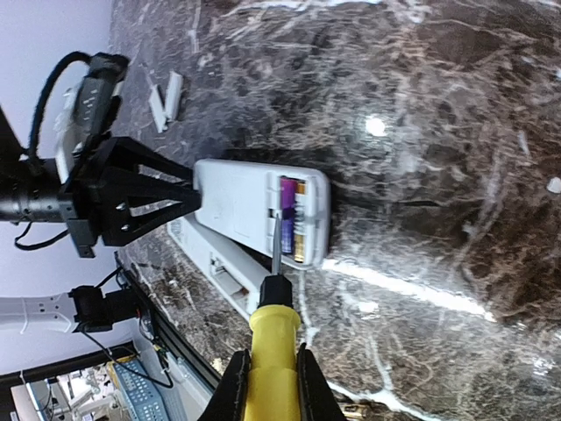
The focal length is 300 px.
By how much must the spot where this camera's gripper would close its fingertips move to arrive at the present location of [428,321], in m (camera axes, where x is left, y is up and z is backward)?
(-0.073, 0.000, -0.029)

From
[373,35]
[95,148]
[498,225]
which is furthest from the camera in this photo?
[95,148]

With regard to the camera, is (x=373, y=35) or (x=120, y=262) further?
(x=120, y=262)

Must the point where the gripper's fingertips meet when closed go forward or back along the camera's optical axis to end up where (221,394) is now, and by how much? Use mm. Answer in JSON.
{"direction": "back", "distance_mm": 27}

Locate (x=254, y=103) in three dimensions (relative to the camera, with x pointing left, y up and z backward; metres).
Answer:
(0.012, 0.073, -0.195)

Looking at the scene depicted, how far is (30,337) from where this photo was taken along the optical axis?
1.808ft

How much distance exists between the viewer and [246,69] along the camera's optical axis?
0.642ft

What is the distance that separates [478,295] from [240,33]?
220mm

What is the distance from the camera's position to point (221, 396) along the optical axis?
2.57 inches

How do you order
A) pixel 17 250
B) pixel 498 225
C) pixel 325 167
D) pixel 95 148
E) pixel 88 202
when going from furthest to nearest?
1. pixel 17 250
2. pixel 95 148
3. pixel 88 202
4. pixel 325 167
5. pixel 498 225

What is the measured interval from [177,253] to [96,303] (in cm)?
28.0

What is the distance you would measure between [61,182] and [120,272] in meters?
0.49

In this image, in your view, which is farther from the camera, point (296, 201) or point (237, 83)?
point (237, 83)

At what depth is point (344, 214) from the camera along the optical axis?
0.503 ft

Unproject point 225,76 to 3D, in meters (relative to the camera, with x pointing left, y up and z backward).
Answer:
(0.036, 0.104, -0.216)

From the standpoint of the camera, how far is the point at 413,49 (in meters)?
0.11

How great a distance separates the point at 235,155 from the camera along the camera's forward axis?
0.22 meters

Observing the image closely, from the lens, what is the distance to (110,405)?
1024 millimetres

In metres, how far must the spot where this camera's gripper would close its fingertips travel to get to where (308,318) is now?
0.10

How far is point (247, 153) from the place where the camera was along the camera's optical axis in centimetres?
20.8

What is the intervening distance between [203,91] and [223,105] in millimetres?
36

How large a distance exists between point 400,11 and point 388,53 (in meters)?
0.02

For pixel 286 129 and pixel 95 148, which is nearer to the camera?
pixel 286 129

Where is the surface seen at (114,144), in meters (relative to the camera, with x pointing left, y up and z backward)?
(0.129, 0.054, -0.218)

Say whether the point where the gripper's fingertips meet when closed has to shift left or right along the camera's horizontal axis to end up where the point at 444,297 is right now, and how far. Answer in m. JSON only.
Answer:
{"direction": "right", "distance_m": 0.076}

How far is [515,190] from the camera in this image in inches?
3.43

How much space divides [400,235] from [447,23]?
0.10 meters
